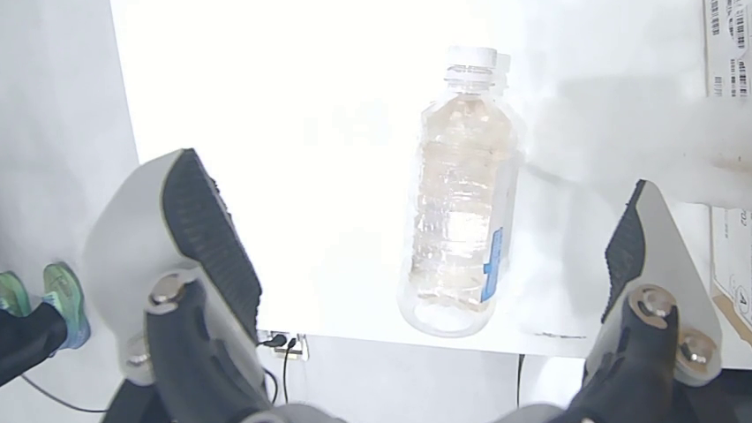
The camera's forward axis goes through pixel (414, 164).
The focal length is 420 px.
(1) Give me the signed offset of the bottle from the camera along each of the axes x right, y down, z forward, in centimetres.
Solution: (2.7, -0.6, 26.4)
